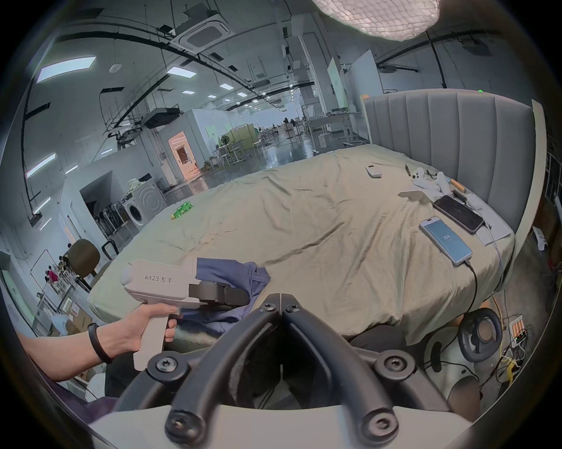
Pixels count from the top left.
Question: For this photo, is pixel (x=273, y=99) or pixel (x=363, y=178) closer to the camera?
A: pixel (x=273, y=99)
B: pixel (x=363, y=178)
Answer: B

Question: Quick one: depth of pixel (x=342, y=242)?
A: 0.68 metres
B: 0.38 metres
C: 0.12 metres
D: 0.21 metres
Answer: B

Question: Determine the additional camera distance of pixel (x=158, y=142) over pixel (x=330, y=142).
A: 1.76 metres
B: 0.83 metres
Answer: A

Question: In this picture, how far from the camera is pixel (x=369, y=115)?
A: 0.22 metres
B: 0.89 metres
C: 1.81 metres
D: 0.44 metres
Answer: B

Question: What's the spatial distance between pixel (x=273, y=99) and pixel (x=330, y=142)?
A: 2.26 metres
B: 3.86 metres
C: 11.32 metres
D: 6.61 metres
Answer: B

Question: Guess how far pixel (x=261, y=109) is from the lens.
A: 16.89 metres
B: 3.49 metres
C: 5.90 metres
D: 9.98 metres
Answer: C

